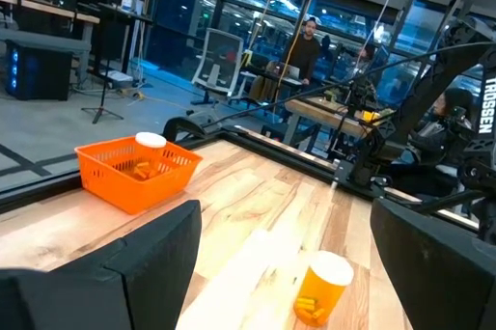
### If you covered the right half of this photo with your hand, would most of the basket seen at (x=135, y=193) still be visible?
Yes

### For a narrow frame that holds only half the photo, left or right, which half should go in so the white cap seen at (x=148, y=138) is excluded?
Right

